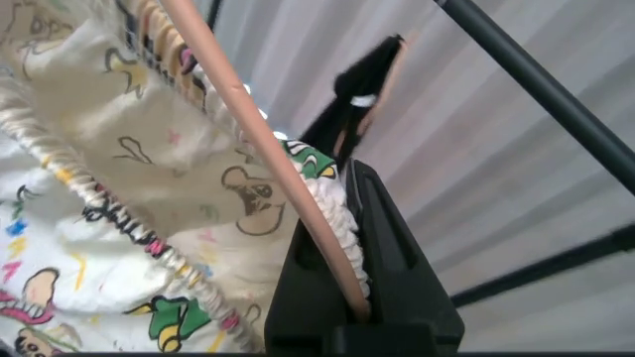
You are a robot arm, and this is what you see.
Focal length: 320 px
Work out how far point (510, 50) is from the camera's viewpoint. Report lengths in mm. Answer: 338 mm
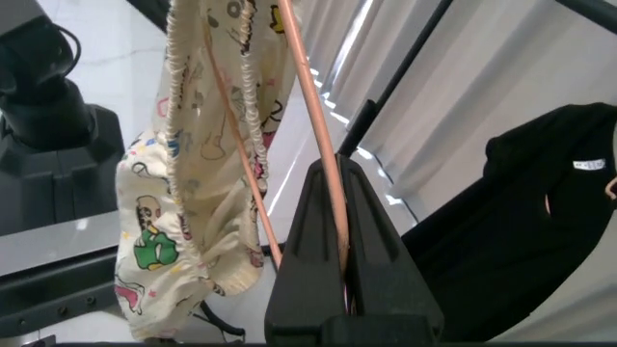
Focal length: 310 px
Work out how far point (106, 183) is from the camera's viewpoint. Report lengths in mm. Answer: 425 mm
